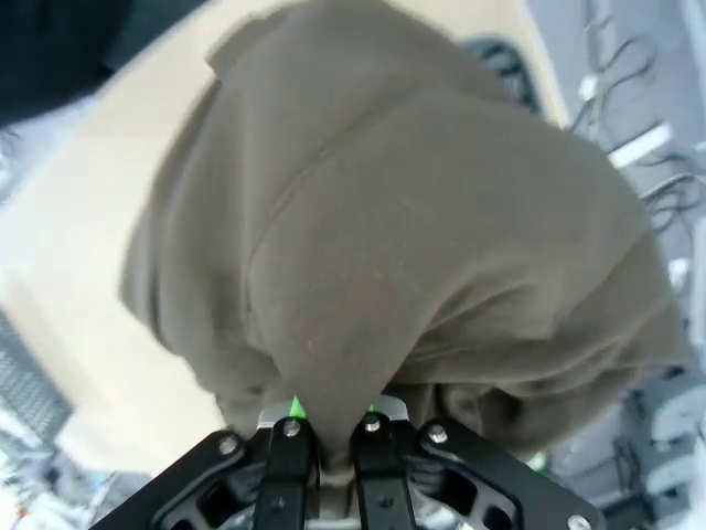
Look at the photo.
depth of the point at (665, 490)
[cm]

134.3 centimeters

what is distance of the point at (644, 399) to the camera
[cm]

120.8 centimeters

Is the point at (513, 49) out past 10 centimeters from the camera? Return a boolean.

true

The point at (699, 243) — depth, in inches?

45.8 inches

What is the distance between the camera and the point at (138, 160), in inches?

15.1 inches

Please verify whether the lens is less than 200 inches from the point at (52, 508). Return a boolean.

true

